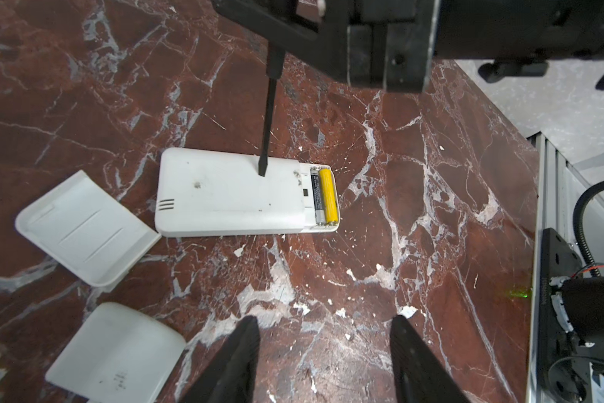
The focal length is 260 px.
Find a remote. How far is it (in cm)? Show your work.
Position in the image: (228, 192)
Opposite edges: (157, 192), (336, 192)
Apparent span = 336 - 157 = 179 px
True span: about 12.4 cm
Distance from the camera = focal length * true span / apparent span = 260 * 12.4 / 179 = 18.0 cm
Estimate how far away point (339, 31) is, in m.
0.096
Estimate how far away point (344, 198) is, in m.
0.236
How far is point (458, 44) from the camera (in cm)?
9.7
